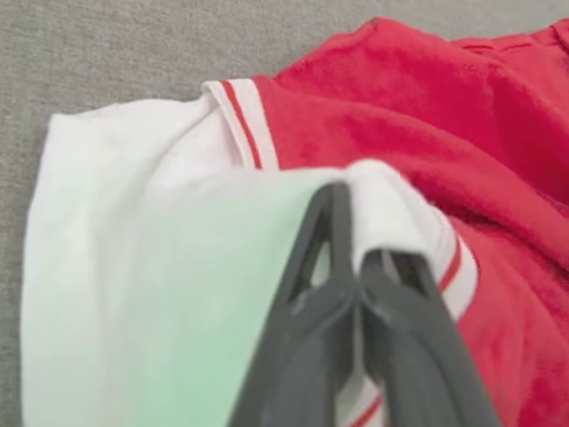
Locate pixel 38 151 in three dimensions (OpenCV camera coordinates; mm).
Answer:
(-69, -18, 188)

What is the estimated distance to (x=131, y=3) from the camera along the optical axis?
0.229 meters

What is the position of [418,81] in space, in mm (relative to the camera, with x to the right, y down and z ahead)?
(55, -55, 256)

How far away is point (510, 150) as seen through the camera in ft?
0.877

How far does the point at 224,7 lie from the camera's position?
248 mm

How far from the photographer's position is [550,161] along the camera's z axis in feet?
0.864

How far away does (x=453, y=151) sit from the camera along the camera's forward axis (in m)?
0.230

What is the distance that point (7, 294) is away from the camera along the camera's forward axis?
169mm

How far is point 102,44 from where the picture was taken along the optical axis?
214 millimetres

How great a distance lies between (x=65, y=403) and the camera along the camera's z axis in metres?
0.151

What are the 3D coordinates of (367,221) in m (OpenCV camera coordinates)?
(0.012, 0.001, 0.089)

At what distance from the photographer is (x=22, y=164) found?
0.602ft
